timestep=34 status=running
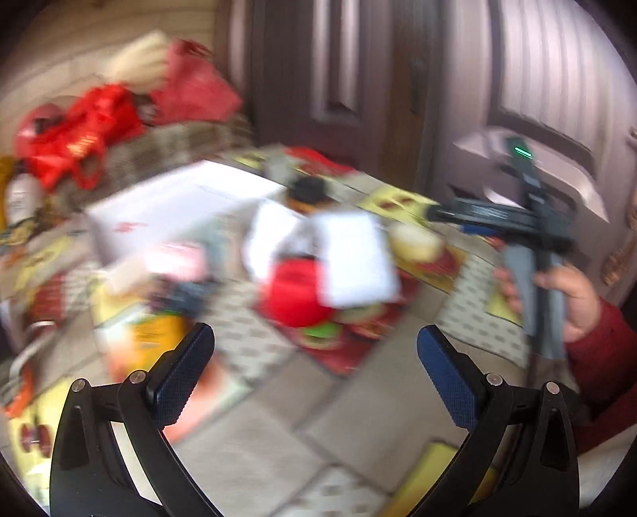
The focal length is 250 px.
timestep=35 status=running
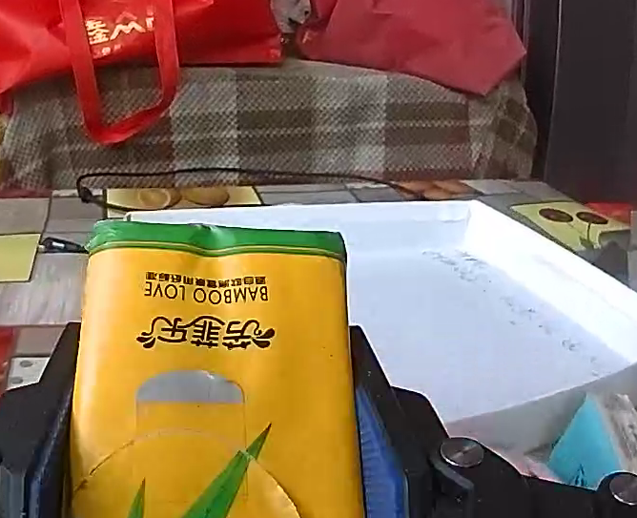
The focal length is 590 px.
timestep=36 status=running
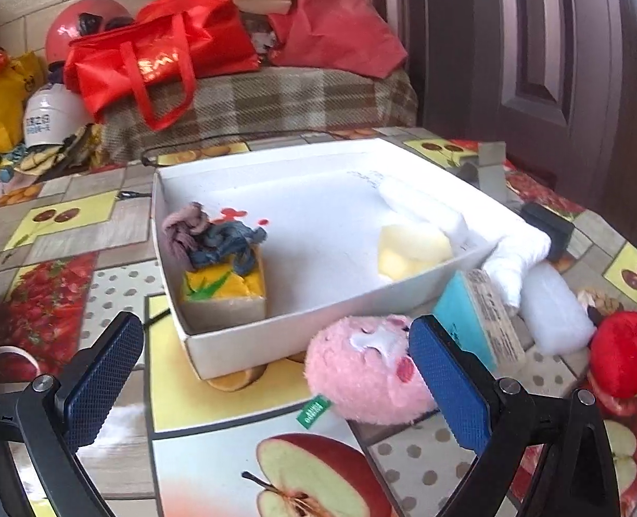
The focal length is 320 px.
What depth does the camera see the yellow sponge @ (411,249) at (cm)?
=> 23.7
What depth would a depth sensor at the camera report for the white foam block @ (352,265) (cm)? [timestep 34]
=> 18.4
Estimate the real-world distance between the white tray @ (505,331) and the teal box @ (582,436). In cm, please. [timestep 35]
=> 15.5
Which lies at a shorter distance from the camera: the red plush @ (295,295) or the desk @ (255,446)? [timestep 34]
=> desk
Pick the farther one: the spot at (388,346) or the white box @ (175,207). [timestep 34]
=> white box @ (175,207)
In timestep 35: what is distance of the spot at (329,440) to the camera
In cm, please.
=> 9.4
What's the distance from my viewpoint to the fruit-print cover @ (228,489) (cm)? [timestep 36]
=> 11.9
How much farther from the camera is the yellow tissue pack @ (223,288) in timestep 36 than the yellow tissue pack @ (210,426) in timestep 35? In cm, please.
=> 9.5
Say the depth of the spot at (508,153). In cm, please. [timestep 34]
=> 43.9
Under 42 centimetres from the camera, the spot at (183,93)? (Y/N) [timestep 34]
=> N
